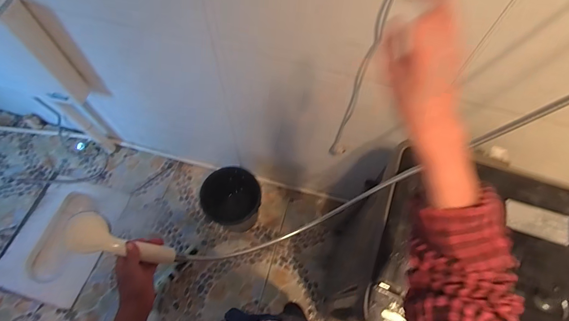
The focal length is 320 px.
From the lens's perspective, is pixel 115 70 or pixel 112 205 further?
pixel 112 205

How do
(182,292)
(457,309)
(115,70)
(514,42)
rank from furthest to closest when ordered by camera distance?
(182,292)
(115,70)
(514,42)
(457,309)

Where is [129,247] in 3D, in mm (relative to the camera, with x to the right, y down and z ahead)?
(-280, 157, 573)

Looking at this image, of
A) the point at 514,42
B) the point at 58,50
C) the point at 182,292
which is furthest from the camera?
the point at 182,292

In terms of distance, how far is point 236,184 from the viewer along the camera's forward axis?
143.8cm

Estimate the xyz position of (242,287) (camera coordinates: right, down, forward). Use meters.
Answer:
(-0.184, 0.552, 1.375)

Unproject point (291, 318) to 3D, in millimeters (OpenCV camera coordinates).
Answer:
(19, 421, 846)

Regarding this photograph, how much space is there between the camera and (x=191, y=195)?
1.545 metres

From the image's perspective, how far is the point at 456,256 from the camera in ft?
1.038

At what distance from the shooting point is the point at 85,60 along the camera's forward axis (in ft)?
3.623

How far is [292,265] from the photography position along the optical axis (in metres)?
1.408

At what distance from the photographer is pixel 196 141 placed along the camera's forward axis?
1609mm

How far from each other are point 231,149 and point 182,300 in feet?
2.237

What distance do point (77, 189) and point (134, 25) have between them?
898 millimetres

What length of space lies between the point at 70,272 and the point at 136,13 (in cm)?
115.1

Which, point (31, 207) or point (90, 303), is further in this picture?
point (31, 207)

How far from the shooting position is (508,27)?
59.6 centimetres

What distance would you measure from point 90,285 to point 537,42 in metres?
1.733

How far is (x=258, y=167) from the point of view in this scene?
59.42 inches

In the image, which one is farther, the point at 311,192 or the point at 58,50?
the point at 311,192

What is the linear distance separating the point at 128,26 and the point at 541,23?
1.238 meters

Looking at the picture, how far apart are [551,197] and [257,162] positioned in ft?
3.519

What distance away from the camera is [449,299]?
310mm
